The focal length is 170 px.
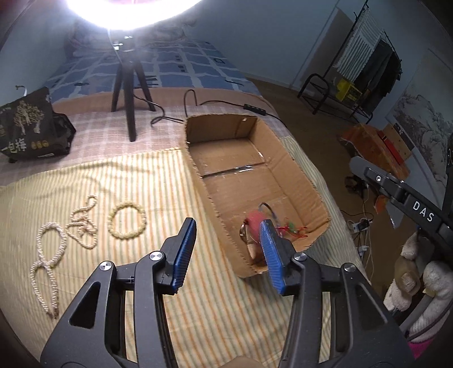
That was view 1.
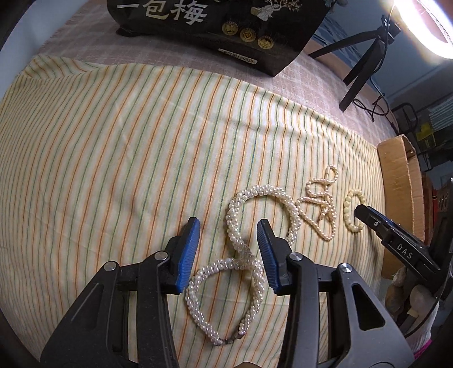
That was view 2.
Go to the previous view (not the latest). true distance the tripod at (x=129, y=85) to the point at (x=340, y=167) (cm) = 139.3
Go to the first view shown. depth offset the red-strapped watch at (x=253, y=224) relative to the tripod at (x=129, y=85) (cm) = -4.8
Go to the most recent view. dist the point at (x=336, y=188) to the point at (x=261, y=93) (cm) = 13.5
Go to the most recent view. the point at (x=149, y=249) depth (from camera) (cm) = 10.6
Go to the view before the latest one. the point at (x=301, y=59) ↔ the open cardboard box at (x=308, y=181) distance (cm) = 200.4
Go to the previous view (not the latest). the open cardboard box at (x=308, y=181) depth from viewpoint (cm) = 27.9
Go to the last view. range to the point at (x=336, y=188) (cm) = 17.3
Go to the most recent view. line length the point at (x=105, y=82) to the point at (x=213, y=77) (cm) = 10.6
